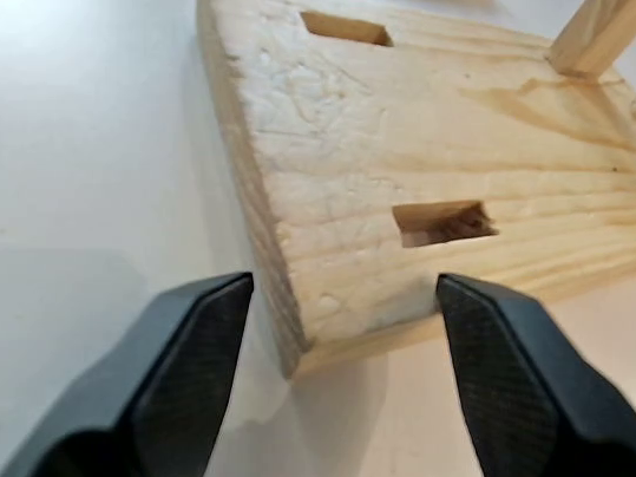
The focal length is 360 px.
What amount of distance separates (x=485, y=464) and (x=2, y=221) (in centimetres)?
13.7

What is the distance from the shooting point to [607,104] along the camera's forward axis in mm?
202

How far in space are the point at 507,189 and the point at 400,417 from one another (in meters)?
0.09

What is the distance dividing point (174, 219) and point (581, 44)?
223 mm

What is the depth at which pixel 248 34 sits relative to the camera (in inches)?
5.11

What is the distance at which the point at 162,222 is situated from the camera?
0.12 metres

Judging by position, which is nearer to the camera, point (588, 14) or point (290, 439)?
point (290, 439)

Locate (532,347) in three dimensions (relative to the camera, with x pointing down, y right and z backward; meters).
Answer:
(0.018, 0.036, -0.058)

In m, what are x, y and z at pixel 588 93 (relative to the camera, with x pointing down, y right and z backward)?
(-0.080, 0.151, -0.201)

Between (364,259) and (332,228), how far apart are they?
1.2cm

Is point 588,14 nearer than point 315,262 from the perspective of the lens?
No

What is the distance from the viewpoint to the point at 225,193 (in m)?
0.13

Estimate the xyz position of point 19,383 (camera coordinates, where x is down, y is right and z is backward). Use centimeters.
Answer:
(3.5, -7.2, -8.7)

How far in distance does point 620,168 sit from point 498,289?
0.15 meters

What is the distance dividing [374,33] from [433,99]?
42 mm

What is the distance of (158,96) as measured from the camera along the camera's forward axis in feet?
0.47

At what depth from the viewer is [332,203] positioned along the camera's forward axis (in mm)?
104

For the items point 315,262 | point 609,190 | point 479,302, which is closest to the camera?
point 479,302

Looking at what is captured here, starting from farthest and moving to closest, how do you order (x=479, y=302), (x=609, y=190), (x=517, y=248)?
(x=609, y=190)
(x=517, y=248)
(x=479, y=302)

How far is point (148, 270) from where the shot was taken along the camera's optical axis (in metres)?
0.11

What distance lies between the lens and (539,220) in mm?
133

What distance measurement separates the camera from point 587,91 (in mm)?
201

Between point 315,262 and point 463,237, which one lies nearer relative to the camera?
point 315,262
